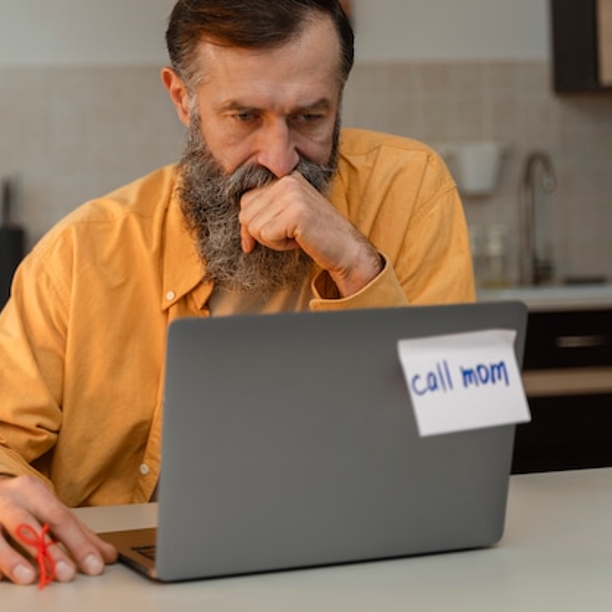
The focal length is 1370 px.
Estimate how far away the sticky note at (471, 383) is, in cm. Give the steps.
Edges: (407, 389), (520, 372)
Real span ≈ 10.2 cm
Span in the image = sqrt((520 - 407)^2 + (389 - 372)^2) = 114 px
Depth = focal length * real span / span in the image = 1370 * 10.2 / 114 = 122.6 cm
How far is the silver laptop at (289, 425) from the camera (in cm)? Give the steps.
Edges: (102, 533), (505, 512)
Real span ≈ 35.6 cm
Span in the image = sqrt((505 - 102)^2 + (533 - 512)^2) = 404 px
Depth = focal length * real span / span in the image = 1370 * 35.6 / 404 = 120.7 cm
